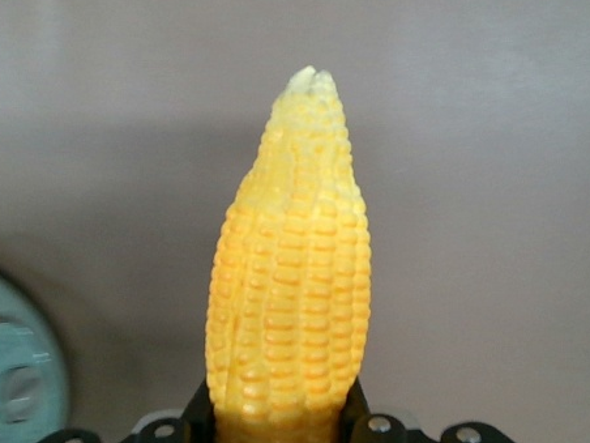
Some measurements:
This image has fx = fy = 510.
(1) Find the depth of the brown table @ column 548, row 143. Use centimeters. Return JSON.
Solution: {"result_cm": 37.8}
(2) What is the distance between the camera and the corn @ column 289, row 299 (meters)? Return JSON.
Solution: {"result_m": 0.119}
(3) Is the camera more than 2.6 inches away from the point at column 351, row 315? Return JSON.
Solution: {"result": true}
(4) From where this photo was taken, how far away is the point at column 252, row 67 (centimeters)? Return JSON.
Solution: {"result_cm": 39.8}
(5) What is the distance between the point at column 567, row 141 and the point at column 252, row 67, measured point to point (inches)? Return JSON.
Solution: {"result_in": 9.9}
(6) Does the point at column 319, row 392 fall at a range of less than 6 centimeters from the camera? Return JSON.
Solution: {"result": false}
